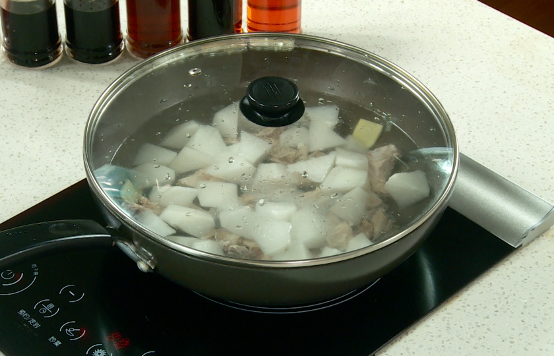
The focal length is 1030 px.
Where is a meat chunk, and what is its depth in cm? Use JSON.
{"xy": [381, 166], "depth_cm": 83.0}
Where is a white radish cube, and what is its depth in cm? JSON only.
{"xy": [188, 220], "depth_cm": 77.7}
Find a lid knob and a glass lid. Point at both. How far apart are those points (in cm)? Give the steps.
Lid knob: pixel (272, 102), depth ≈ 83.1 cm
Glass lid: pixel (269, 149), depth ≈ 82.7 cm
Gap in the image plane ≈ 3.9 cm
Depth gap = 83.1 - 82.7 = 0.4 cm
Total distance = √(gap in the image plane² + depth gap²) = √(3.9² + 0.4²) = 3.9 cm
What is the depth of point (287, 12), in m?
1.07
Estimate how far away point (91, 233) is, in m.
0.75
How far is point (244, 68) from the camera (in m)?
0.90
